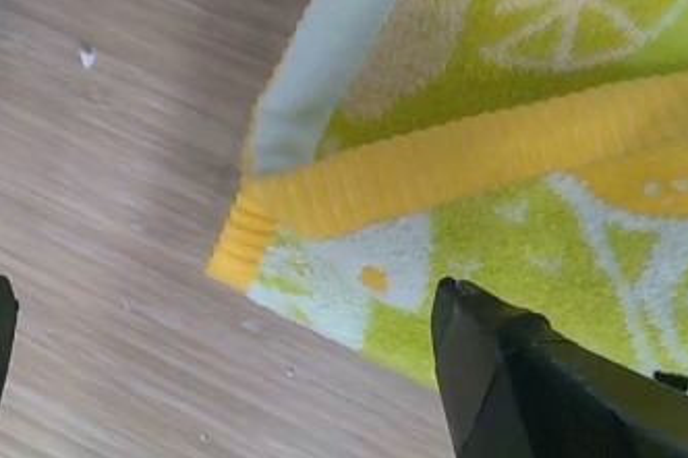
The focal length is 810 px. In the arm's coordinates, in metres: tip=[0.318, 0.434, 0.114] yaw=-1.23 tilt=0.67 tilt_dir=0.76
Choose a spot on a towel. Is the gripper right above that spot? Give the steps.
Towel: pixel (554, 102)
Going straight down, the gripper lands at: (288, 216)
Error right in the image ≈ 0.059 m
Error up in the image ≈ 0.028 m
Image right, in the arm's axes = (cos(yaw), sin(yaw)) = (cos(-1.23), sin(-1.23)) = (0.334, -0.942)
Image up, in the arm's axes = (-sin(yaw), cos(yaw)) = (0.942, 0.334)
Move = error right × image right + error up × image up = 0.059 × (0.334, -0.942) + 0.028 × (0.942, 0.334) = (0.046, -0.046) m
New position = tip + move = (0.318, 0.434) + (0.046, -0.046) = (0.364, 0.388) m
Distance to move = √(0.046² + (-0.046)²) = 0.065 m
Lined up (within 0.02 m)? 0.065 ≥ 0.02, so no
